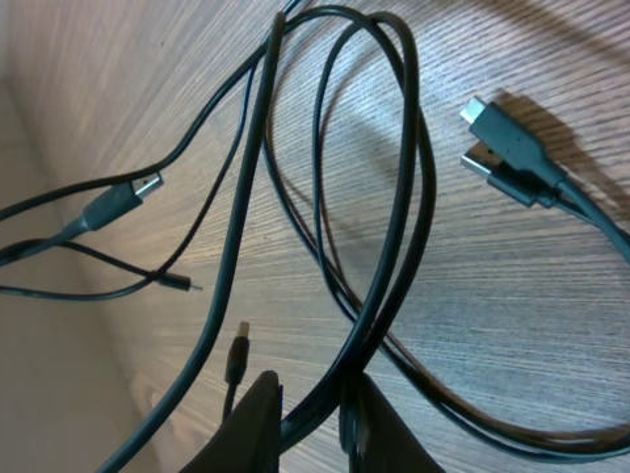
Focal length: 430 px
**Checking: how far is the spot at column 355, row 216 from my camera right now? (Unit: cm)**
22.2 centimetres

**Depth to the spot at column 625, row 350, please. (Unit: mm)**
147 millimetres

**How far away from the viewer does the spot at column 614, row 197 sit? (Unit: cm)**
13.5 centimetres

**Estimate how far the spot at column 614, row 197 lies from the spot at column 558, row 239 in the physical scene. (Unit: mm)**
23 millimetres

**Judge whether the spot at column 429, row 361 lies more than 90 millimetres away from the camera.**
yes

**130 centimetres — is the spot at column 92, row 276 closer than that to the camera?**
yes

